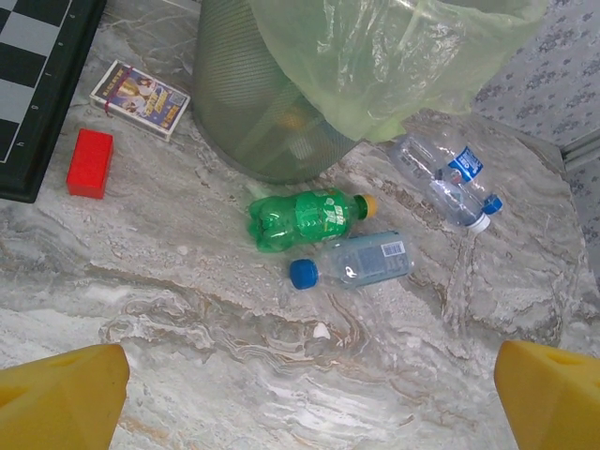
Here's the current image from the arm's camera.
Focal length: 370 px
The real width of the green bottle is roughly 5.6 cm.
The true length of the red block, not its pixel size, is 6.5 cm.
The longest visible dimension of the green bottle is 16.1 cm.
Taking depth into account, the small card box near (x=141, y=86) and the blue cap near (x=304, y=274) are 27.8 cm apart.
